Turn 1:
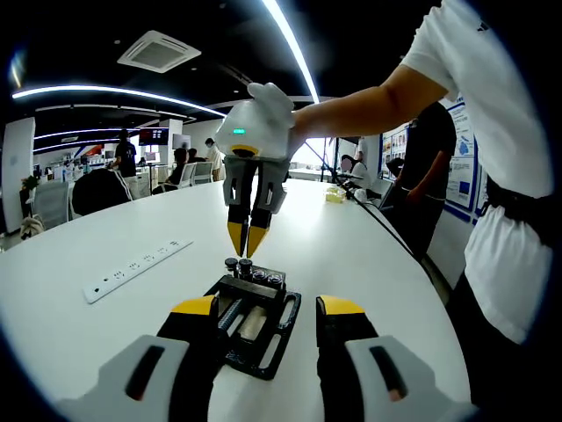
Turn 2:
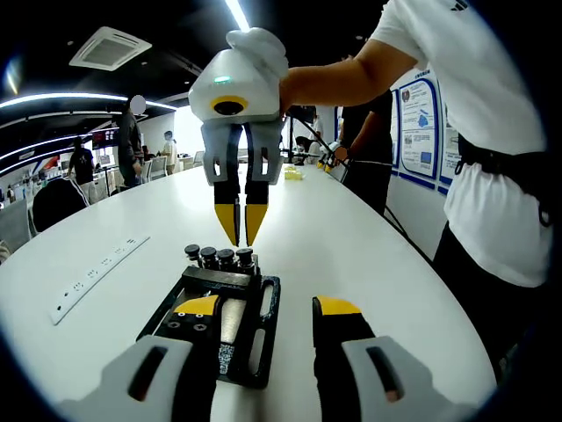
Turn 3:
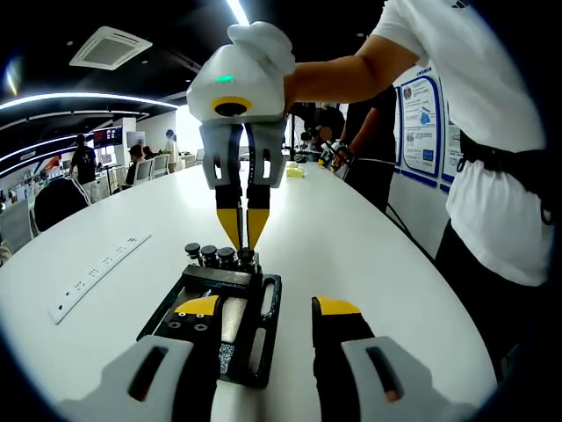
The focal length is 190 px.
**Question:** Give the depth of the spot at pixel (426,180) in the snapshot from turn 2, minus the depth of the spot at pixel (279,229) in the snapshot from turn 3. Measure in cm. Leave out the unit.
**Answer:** 102.0

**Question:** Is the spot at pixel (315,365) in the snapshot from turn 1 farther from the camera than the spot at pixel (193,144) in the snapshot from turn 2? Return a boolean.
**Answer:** false

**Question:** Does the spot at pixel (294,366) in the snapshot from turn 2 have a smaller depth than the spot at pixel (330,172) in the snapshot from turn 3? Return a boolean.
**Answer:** true

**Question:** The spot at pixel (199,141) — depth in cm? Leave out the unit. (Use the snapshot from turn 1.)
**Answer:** 626.4

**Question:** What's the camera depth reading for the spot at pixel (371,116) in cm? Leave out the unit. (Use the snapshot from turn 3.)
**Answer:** 74.0

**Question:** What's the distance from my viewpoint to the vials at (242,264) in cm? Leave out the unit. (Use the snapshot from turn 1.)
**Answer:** 24.6

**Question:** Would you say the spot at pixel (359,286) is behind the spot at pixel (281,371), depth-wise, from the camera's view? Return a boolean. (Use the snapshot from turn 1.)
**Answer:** true

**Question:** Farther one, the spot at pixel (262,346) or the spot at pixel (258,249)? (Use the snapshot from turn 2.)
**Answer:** spot at pixel (258,249)

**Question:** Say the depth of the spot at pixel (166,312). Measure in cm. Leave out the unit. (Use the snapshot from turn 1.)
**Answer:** 20.6

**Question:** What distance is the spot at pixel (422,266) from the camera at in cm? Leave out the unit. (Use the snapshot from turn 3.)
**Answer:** 23.8

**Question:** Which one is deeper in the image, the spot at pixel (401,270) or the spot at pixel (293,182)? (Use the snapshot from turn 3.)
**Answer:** spot at pixel (293,182)

